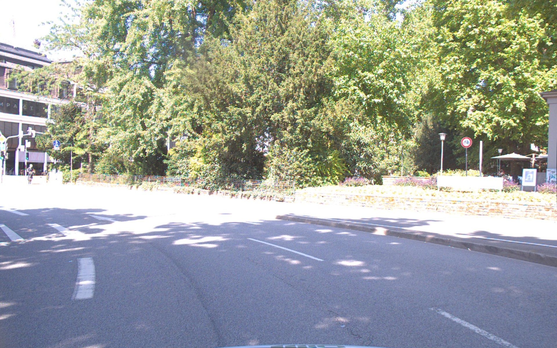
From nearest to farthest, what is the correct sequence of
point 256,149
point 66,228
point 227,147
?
point 66,228, point 227,147, point 256,149

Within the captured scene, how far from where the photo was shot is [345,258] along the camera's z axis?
27.0 ft

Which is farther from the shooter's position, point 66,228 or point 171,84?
point 171,84

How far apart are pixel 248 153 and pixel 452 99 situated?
32.6 m

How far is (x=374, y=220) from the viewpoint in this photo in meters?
13.9

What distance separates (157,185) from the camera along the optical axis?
3169 centimetres

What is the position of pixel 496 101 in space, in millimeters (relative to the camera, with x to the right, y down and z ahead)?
(22246, -6897, 48845)

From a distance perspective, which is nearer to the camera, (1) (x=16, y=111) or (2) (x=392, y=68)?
(2) (x=392, y=68)

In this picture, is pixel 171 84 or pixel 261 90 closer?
pixel 261 90

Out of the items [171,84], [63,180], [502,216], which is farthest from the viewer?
[63,180]

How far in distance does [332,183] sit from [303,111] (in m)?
4.57

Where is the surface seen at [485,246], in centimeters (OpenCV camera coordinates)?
(404, 143, 934)

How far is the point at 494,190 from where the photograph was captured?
18.1 metres

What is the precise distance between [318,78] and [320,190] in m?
5.74

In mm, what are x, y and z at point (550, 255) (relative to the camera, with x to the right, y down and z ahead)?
(4582, 1372, 8021)

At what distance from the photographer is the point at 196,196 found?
26.3 metres

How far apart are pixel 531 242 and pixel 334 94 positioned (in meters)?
19.2

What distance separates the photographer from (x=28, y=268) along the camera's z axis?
735 cm

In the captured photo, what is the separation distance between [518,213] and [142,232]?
11554 millimetres

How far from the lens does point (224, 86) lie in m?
22.5

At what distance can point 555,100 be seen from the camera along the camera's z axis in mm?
25002

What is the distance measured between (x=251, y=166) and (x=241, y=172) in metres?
0.78

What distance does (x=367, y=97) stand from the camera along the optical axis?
92.8 ft
